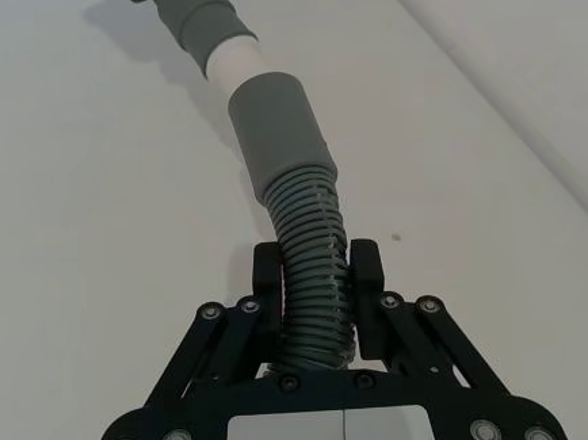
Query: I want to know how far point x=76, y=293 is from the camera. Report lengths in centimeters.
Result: 23 centimeters
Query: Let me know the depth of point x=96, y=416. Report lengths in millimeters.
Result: 207 millimeters
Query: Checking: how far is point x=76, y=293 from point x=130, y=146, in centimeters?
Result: 9 centimeters
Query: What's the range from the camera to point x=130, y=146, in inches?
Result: 11 inches
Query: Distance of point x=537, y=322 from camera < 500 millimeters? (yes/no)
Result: yes
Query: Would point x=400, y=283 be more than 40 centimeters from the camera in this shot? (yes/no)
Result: no
